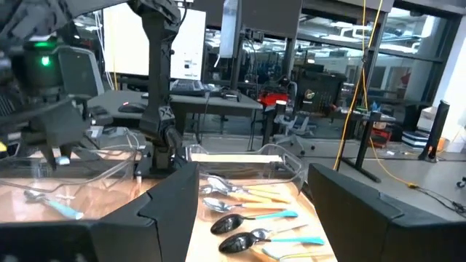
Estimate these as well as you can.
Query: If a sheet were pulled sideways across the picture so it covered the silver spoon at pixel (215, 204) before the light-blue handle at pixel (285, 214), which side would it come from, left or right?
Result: left
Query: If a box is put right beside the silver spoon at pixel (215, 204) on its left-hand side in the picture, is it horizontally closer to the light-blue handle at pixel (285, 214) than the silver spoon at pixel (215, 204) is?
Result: no
